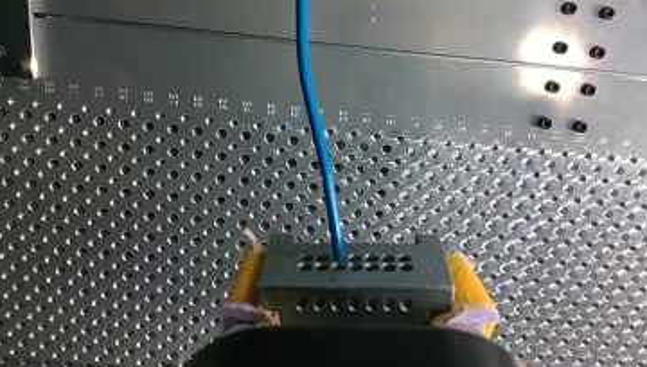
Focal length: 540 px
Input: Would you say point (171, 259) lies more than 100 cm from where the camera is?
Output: No.
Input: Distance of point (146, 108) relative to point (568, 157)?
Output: Roughly 35.6 cm.
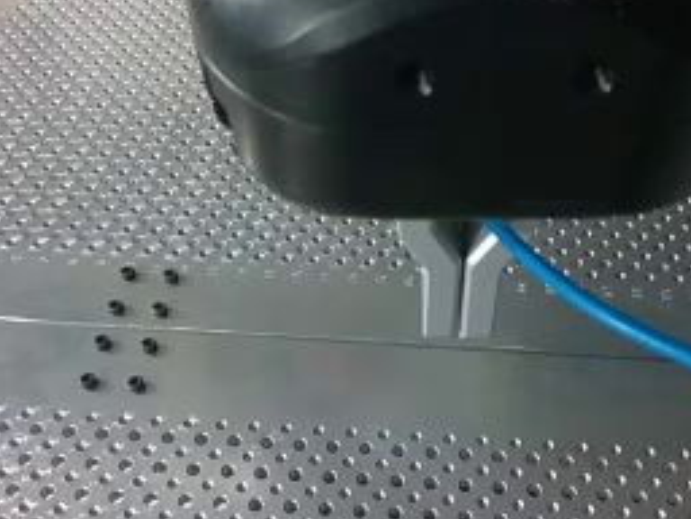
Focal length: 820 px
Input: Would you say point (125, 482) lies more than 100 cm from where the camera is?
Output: No.
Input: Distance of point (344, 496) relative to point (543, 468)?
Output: Roughly 11.9 cm.
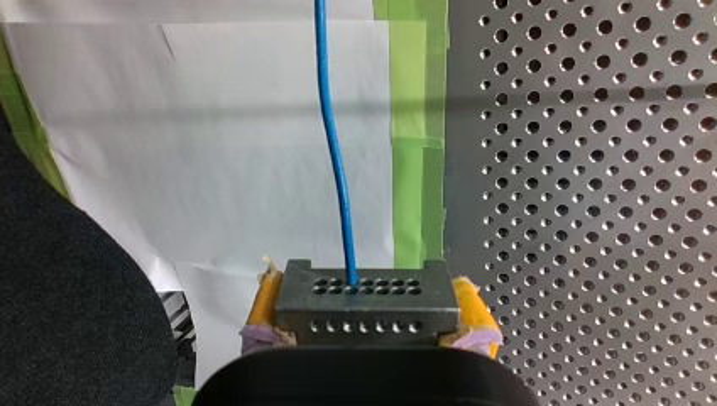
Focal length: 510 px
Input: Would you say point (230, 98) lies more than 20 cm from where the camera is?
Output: Yes.
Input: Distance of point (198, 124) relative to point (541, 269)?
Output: Roughly 31.3 cm.
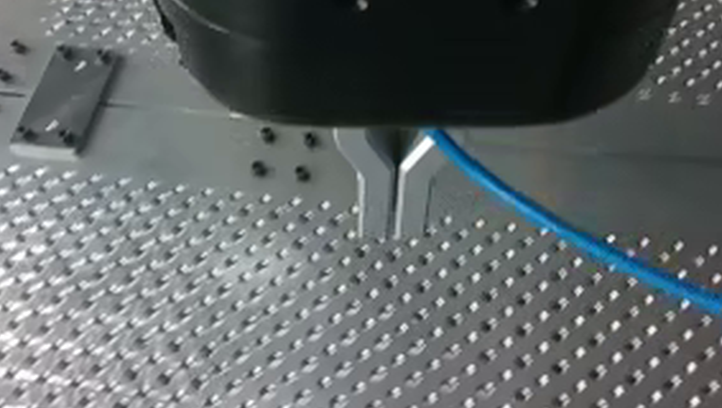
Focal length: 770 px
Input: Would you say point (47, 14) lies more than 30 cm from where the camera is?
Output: Yes.
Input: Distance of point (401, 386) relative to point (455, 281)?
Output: Roughly 7.4 cm.
